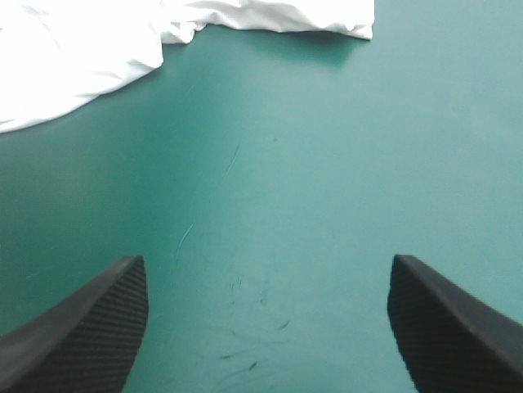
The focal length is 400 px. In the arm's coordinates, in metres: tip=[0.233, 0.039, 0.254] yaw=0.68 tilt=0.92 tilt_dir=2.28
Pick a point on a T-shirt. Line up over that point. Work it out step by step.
T-shirt: at (73, 48)
Spot straight below the gripper: (267, 366)
Gap right in the image: about -0.188 m
Gap up in the image: about 0.272 m
Image right, in the arm's axes = (cos(yaw), sin(yaw)) = (cos(0.68), sin(0.68)) = (0.778, 0.629)
Image up, in the arm's axes = (-sin(yaw), cos(yaw)) = (-0.629, 0.778)
Move = gap right * image right + gap up * image up = -0.188 * (0.778, 0.629) + 0.272 * (-0.629, 0.778) = (-0.317, 0.093) m
Goal = tip + move = (0.233, 0.039) + (-0.317, 0.093) = (-0.084, 0.132) m
Distance to move = sqrt((-0.317)^2 + 0.093^2) = 0.330 m
Lined up to begin with (within 0.02 m)? 0.330 >= 0.02, so no
